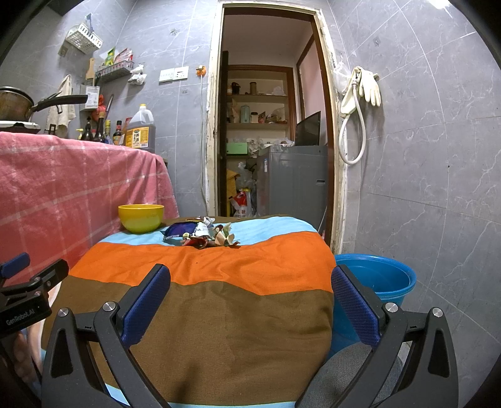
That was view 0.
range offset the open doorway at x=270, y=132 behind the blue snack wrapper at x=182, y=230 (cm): 177
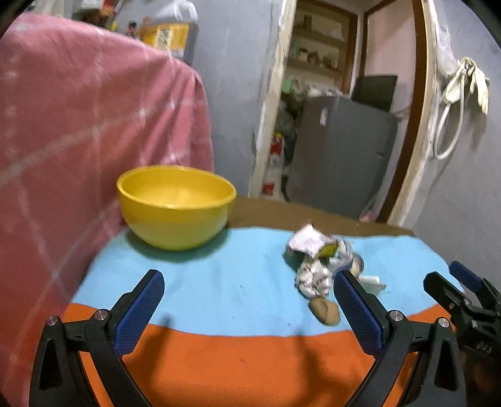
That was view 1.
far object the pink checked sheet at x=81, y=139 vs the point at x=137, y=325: pink checked sheet at x=81, y=139
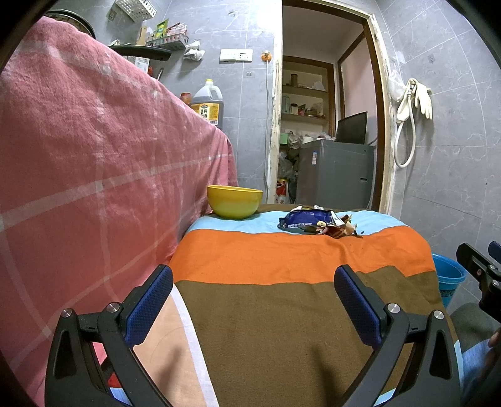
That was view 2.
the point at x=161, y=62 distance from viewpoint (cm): 77
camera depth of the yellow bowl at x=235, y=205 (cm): 42
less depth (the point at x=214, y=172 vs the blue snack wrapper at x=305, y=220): blue snack wrapper at x=305, y=220
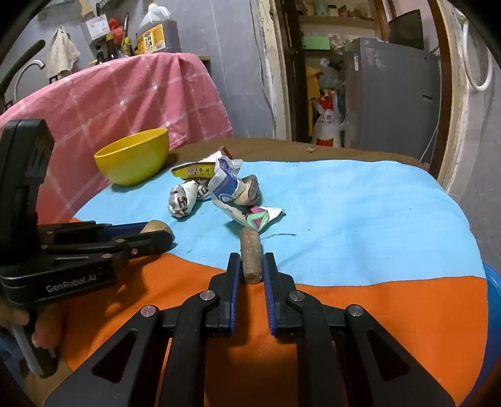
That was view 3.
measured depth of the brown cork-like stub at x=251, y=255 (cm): 12
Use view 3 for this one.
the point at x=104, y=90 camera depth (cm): 24
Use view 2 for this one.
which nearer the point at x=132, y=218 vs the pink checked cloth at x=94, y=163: pink checked cloth at x=94, y=163
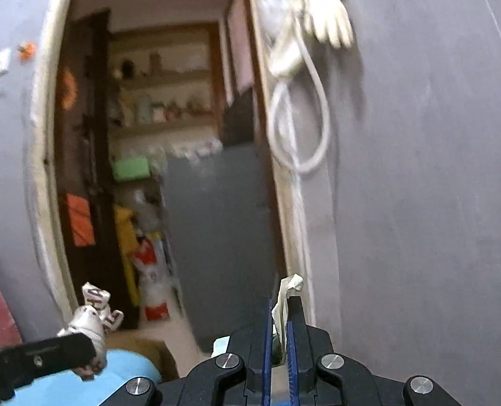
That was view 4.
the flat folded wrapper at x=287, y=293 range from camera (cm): 12
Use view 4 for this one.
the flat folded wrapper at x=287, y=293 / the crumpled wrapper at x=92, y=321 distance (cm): 11
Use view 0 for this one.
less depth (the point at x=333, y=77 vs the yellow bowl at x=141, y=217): yellow bowl at x=141, y=217
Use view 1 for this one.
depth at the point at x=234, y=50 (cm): 51
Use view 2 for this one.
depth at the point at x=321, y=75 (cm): 189
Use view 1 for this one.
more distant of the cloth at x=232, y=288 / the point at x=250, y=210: point at x=250, y=210
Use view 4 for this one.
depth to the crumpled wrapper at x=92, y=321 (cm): 14
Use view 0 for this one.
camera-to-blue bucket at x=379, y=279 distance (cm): 45
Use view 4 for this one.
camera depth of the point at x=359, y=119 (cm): 65
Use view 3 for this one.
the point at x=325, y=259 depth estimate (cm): 12
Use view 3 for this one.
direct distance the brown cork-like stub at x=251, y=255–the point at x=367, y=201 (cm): 11
